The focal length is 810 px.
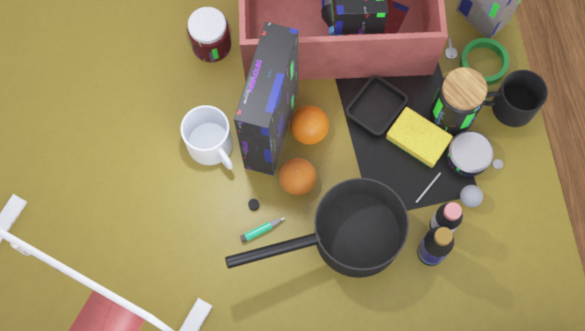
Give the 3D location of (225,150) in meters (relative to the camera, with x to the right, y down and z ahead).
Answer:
(-0.128, -0.030, 1.553)

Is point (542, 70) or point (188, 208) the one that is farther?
point (542, 70)

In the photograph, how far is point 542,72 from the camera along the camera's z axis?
2.545 metres

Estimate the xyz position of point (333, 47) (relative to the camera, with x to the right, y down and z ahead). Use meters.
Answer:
(0.076, -0.219, 1.500)

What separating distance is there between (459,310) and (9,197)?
887 millimetres

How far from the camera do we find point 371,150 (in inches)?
62.65

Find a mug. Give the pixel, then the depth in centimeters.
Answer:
[520, 96], 162.1 centimeters

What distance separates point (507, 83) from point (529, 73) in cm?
5.5

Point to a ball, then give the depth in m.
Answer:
(471, 196), 1.518 m

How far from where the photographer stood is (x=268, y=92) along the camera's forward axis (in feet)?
4.403

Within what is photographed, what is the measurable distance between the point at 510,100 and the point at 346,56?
1.153 ft

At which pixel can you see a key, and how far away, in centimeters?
[451,51], 165.3 centimeters

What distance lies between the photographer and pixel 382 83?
5.309 feet

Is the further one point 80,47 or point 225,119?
point 80,47

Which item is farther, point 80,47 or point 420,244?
point 80,47

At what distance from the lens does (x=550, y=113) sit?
2.503 metres

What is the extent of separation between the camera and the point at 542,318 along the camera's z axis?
1493 mm

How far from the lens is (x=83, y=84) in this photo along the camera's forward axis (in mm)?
1641

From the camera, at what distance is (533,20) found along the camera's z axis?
2599 mm

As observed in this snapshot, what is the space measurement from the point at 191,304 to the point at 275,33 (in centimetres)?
52.6
